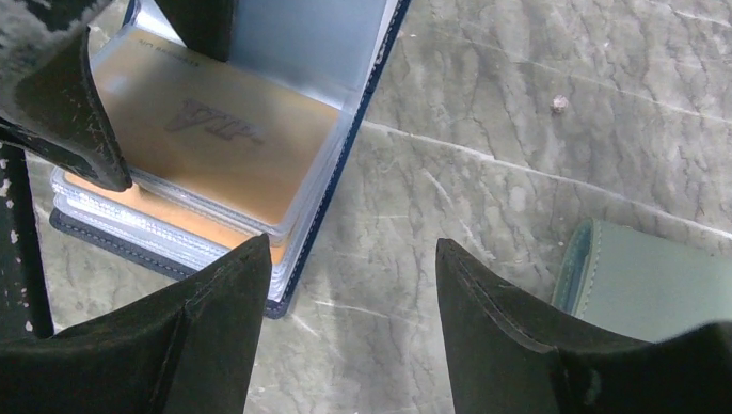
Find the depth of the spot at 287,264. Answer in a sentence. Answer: It's 6.8 inches away.
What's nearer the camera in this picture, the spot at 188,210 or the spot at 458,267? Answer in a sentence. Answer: The spot at 458,267 is nearer.
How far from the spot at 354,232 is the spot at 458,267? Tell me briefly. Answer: About 3.2 inches, straight-line.
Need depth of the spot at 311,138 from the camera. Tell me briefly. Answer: Roughly 6.6 inches.
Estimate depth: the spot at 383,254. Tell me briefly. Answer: Roughly 7.6 inches from the viewpoint.
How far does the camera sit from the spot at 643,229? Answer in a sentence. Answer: It's roughly 7.3 inches from the lens.
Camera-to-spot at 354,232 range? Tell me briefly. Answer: Approximately 7.6 inches.
